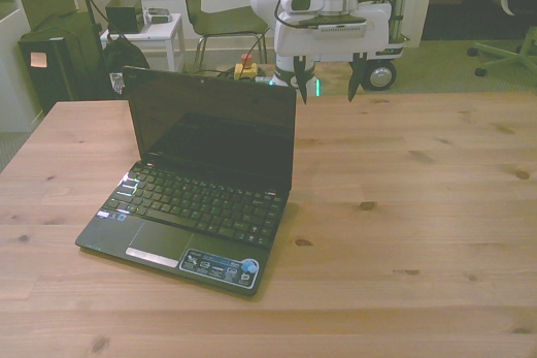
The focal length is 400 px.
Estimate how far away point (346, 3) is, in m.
0.644
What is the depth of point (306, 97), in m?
0.754
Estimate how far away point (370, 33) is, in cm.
69.0
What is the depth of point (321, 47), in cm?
70.2
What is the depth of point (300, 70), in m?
0.729
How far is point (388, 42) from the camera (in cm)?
69.7
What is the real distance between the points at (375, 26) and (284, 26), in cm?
15.6
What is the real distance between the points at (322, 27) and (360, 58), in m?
0.093
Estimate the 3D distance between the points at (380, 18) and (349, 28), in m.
0.052
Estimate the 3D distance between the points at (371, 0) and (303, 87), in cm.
18.6
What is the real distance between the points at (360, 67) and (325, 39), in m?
0.088
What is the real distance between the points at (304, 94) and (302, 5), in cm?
16.8
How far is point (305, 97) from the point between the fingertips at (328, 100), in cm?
4.8
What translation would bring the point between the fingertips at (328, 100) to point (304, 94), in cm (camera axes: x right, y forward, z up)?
-4.8, -1.8, 1.0
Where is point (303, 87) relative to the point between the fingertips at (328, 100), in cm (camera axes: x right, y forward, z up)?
-5.1, -2.4, 2.3
